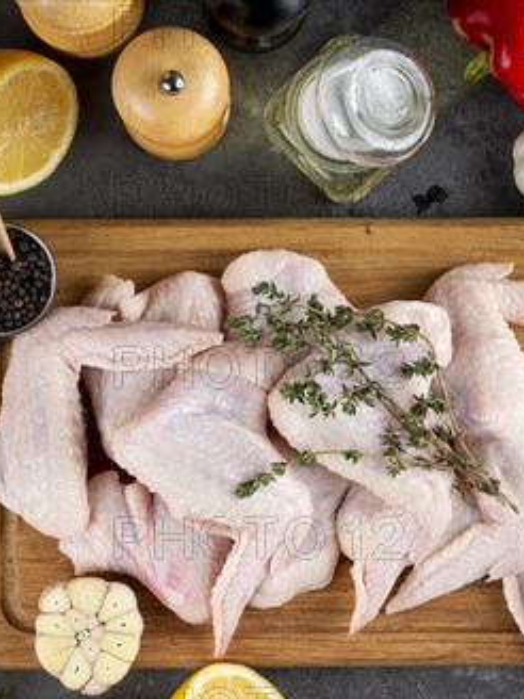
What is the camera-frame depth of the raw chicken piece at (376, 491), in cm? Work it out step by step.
Edges: (376, 306), (374, 620)
Real size across the line of sight ≈ 14.0 cm
Apparent size = sqrt((376 - 374)^2 + (620 - 306)^2) = 314 px
Focal length ≈ 1870 px
Distance from the camera = focal length * real size / apparent size = 1870 * 14.0 / 314 = 83.4 cm
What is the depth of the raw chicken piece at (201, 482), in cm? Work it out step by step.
Edges: (114, 434), (225, 655)
Real size across the line of sight ≈ 11.1 cm
Apparent size = sqrt((225 - 114)^2 + (655 - 434)^2) = 247 px
Distance from the camera = focal length * real size / apparent size = 1870 * 11.1 / 247 = 84.0 cm
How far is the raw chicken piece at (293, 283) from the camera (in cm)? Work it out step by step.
Edges: (226, 317), (349, 301)
Real size across the line of sight ≈ 5.7 cm
Apparent size = sqrt((349 - 226)^2 + (317 - 301)^2) = 124 px
Distance from the camera = focal length * real size / apparent size = 1870 * 5.7 / 124 = 86.0 cm
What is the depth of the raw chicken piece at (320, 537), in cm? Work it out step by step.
Edges: (285, 443), (259, 610)
Real size across the line of sight ≈ 7.7 cm
Apparent size = sqrt((285 - 259)^2 + (610 - 443)^2) = 169 px
Distance from the camera = focal length * real size / apparent size = 1870 * 7.7 / 169 = 85.2 cm
